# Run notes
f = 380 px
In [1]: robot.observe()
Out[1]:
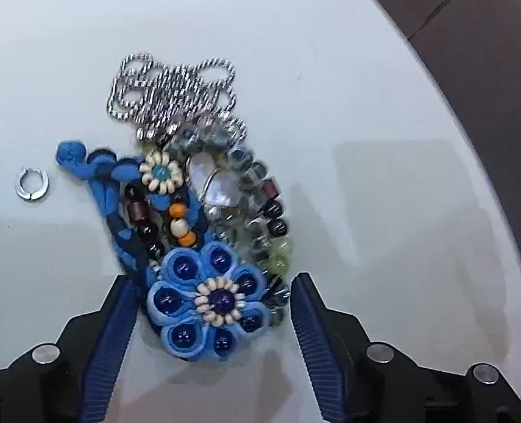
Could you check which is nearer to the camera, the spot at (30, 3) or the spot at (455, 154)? The spot at (30, 3)
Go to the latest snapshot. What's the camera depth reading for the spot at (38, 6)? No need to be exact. 5 in
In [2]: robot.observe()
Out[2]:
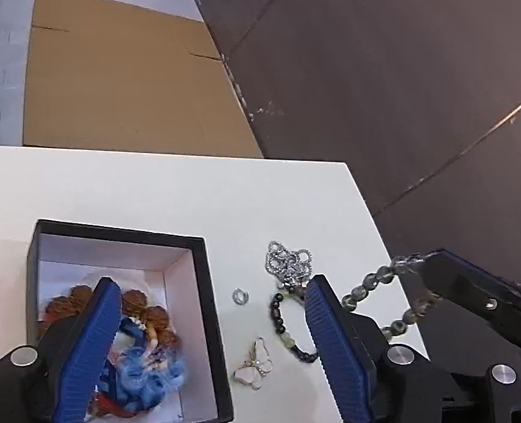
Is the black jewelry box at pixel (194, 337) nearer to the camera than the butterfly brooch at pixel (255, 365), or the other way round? The black jewelry box
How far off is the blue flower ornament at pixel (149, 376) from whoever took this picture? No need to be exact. 8 in
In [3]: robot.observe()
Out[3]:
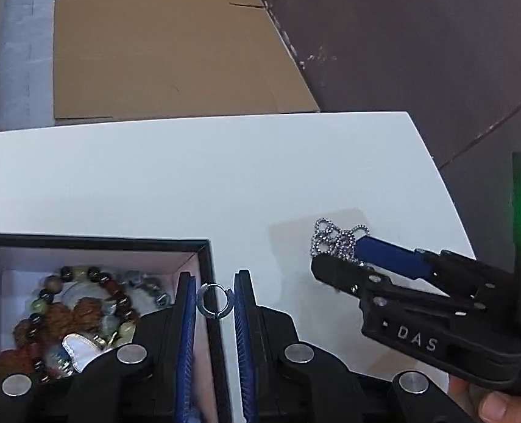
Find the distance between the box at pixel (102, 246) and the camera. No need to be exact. 6 in
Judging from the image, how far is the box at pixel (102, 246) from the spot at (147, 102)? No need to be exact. 28 in
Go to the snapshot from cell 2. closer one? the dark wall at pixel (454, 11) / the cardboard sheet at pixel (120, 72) The dark wall
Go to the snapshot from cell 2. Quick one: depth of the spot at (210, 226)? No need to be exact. 13 in
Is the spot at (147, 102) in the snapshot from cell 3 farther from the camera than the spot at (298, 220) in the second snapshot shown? Yep
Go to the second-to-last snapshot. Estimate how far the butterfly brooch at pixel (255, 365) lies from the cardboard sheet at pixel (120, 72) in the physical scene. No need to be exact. 37 in
